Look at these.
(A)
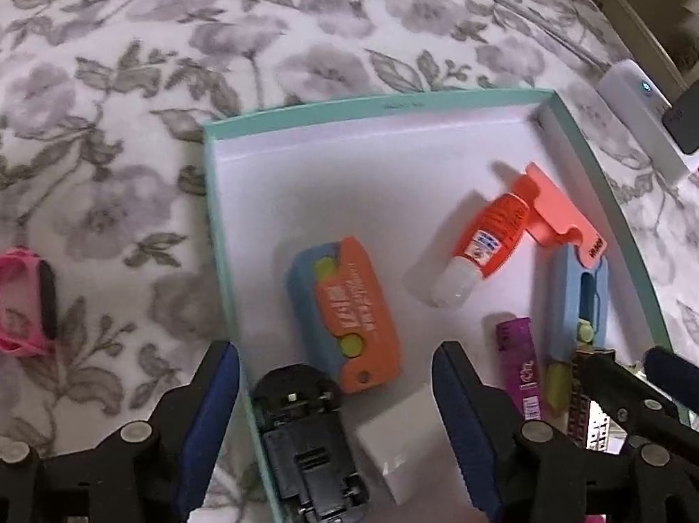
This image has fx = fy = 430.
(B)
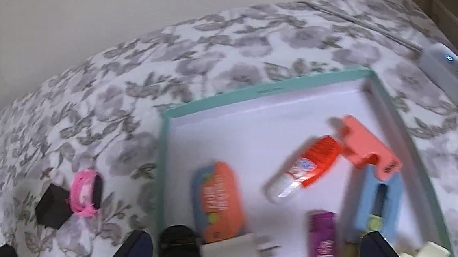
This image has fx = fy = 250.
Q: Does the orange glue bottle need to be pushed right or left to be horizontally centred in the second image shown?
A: left
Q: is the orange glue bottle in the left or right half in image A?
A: right
